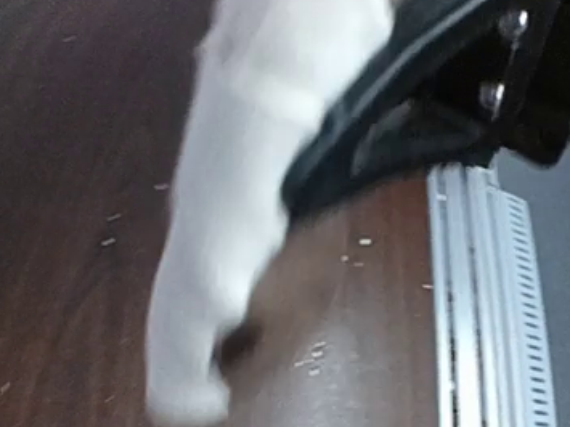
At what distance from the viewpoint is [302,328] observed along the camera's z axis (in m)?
0.403

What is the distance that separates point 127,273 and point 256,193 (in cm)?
32.5

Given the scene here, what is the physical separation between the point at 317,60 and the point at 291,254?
365mm

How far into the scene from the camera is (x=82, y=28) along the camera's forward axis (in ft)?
1.659

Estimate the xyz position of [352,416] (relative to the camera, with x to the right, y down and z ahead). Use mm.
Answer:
(48, 149, 375)

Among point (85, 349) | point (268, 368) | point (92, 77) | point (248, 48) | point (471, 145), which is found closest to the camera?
point (248, 48)

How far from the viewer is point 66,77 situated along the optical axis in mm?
464

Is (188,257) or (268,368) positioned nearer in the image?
(188,257)

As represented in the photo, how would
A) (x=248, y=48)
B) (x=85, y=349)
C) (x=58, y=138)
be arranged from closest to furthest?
1. (x=248, y=48)
2. (x=85, y=349)
3. (x=58, y=138)

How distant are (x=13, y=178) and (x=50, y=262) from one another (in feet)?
0.265

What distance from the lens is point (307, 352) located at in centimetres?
39.3

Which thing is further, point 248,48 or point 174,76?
point 174,76

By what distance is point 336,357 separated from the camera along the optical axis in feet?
1.304

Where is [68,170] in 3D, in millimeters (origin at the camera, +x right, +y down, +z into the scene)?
(-174, -37, 413)

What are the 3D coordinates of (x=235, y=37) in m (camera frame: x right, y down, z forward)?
(-0.007, -0.025, 0.075)

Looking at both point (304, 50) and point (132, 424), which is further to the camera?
point (132, 424)

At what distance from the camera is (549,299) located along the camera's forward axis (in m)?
0.501

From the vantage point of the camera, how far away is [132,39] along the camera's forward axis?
516mm

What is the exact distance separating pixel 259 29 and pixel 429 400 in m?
0.389

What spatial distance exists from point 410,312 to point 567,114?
0.335 meters

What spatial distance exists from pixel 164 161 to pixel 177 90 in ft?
0.282

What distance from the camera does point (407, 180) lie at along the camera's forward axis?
20.81 inches

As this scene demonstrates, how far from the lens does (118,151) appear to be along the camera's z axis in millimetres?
437
